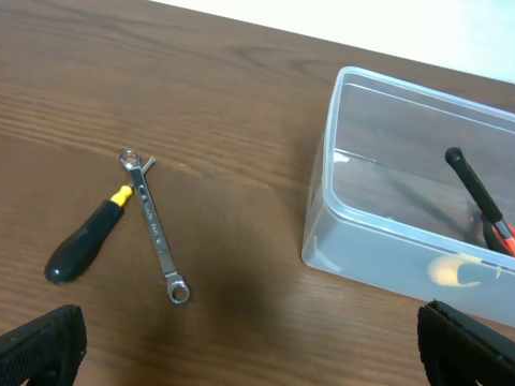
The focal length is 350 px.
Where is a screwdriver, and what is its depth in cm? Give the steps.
Pixel: (84, 241)
Edges: (49, 280), (123, 206)
Size in the image = √((123 - 49)² + (280 - 206)²) = 105 px
Real size ≈ 8.3 cm
Depth = focal length × real size / size in the image = 350 × 8.3 / 105 = 27.7 cm
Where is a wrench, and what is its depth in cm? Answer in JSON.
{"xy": [157, 227], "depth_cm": 30.4}
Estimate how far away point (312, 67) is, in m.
0.538
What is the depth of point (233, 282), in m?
0.288
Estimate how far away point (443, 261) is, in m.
0.250
